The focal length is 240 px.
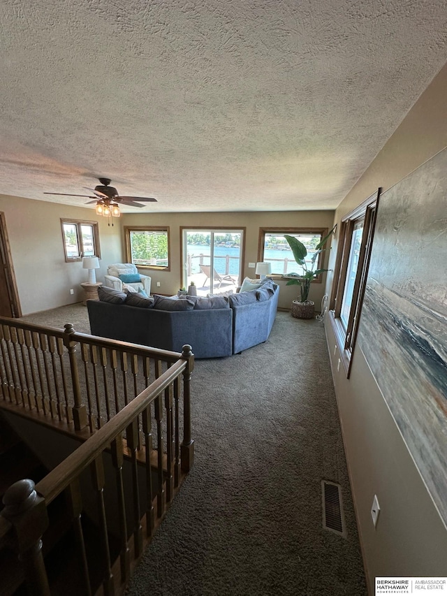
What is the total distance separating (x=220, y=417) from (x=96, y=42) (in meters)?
2.64

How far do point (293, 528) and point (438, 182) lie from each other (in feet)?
6.38

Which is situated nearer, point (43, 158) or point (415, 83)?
point (415, 83)

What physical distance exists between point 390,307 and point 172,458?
1769 mm

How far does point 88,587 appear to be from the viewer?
0.95m

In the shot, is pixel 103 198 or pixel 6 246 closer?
pixel 103 198

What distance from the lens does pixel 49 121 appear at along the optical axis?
1658 millimetres

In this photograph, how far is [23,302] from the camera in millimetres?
5098

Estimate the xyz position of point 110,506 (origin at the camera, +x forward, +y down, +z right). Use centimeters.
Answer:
(209, 181, -99)

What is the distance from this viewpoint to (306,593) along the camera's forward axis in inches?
46.6

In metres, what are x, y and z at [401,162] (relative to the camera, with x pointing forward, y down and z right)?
(1.43, -0.81, 1.06)

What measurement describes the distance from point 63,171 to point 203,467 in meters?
3.48

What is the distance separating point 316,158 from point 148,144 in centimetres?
153

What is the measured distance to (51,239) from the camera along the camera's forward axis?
548cm

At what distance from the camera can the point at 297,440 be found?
210 cm

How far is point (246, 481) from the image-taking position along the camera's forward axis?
1.73 meters

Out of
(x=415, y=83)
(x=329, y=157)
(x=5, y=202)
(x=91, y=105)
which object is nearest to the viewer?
(x=415, y=83)

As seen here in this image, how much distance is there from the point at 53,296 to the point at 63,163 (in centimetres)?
412

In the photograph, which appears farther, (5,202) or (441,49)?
(5,202)

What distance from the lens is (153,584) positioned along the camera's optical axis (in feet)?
3.95

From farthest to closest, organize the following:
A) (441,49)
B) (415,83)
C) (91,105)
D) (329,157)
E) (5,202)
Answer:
(5,202), (329,157), (91,105), (415,83), (441,49)

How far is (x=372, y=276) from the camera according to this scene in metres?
1.65

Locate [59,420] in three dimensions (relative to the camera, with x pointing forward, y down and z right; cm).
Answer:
(225, 115, -154)
